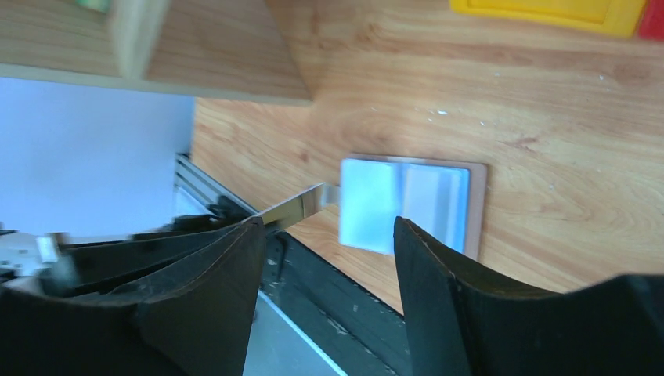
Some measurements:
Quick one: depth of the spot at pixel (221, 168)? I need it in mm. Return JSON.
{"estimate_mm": 611}

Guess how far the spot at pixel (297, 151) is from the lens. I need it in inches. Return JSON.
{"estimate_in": 18.0}

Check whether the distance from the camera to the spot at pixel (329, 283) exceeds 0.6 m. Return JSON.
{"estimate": false}

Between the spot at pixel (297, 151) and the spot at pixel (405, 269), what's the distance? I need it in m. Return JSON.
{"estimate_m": 0.350}

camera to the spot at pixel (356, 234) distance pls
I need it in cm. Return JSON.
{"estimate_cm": 36.4}

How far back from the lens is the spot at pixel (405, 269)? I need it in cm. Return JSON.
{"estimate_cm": 12.2}

